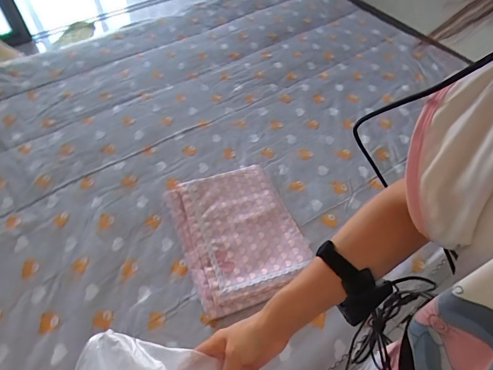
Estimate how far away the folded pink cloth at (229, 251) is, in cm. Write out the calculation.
Edges: (218, 174), (264, 301)
Physical size ≈ 36.4 cm
Size in pixels = sqrt((264 - 218)^2 + (301 - 174)^2) = 135 px
Focal length ≈ 350 px
Distance from the camera = focal length * physical size / size in pixels = 350 * 36.4 / 135 = 94.4 cm
